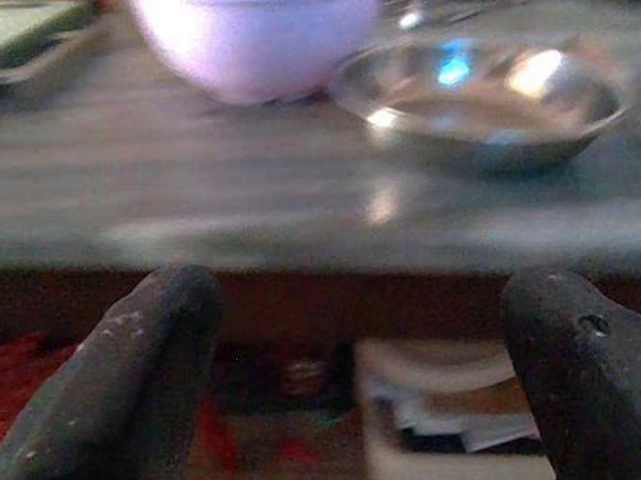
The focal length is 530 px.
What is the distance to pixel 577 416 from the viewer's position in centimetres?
7.1

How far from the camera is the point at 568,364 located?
74 mm

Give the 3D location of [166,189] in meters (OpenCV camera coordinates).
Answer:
(-0.068, -0.022, 0.238)

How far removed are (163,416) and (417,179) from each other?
0.616ft

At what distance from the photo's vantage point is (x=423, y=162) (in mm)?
247

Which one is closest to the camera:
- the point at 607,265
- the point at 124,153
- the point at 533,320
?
the point at 533,320

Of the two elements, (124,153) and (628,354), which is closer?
(628,354)

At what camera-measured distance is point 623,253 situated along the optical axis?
7.98 inches

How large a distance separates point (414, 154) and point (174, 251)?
11.6 centimetres

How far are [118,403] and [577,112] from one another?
26.7cm

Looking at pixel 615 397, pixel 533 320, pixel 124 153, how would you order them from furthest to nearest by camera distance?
pixel 124 153 → pixel 533 320 → pixel 615 397

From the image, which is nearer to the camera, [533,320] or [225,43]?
[533,320]

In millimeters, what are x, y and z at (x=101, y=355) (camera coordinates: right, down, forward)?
(-27, 15, 66)

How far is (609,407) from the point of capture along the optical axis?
0.063 metres

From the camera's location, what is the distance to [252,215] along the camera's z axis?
22.2 centimetres

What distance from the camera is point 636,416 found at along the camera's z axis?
0.193 feet

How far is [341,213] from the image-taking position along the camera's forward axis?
0.728 feet

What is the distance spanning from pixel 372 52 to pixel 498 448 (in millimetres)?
631

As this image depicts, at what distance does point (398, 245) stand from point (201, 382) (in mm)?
138

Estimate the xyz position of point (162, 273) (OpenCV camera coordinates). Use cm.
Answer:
(-2.6, 0.6, 8.9)

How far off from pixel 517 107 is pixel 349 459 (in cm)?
72.7

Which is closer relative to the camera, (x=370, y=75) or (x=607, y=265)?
(x=607, y=265)

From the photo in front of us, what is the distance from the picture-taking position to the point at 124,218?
0.727 ft
